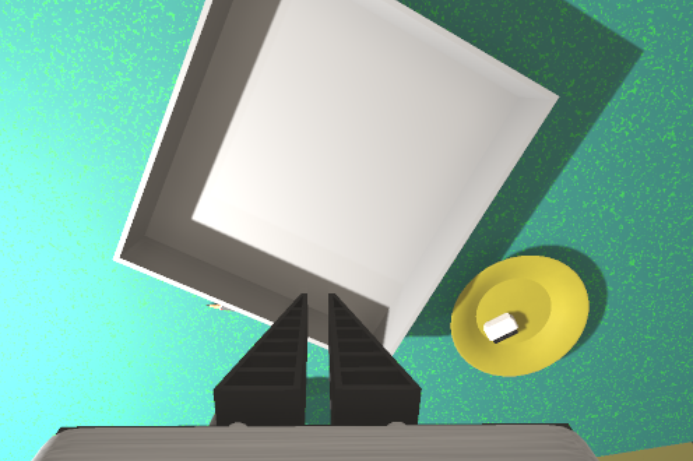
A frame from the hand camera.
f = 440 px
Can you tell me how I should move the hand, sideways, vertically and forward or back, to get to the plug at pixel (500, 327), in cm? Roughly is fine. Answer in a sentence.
The plug at pixel (500, 327) is 21 centimetres to the right, 20 centimetres down and 29 centimetres forward.
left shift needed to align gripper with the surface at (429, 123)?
No.
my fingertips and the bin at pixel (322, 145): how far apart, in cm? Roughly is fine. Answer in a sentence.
The fingertips are 31 centimetres from the bin at pixel (322, 145).
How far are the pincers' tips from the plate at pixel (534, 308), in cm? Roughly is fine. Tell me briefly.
approx 44 centimetres
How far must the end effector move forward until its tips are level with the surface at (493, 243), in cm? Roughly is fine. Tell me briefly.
About 31 centimetres.
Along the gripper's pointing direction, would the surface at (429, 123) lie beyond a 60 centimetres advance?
No.
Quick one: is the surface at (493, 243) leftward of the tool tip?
No.
